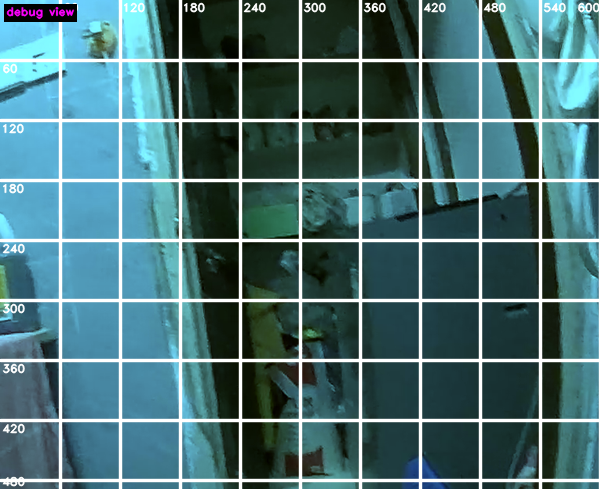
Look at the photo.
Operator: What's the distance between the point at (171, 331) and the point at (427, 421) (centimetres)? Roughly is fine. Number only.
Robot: 71
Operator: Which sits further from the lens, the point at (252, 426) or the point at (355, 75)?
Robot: point at (355, 75)
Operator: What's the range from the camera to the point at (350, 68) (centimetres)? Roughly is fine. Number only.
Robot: 208
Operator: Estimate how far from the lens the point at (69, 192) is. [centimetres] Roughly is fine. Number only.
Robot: 76
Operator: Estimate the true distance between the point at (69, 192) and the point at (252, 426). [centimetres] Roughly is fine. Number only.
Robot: 109
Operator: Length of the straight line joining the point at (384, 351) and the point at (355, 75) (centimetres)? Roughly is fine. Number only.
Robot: 141
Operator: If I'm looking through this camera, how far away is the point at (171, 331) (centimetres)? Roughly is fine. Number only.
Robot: 76
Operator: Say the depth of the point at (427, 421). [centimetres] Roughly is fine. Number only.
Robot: 112
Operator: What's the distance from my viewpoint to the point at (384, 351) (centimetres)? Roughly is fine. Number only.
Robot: 112
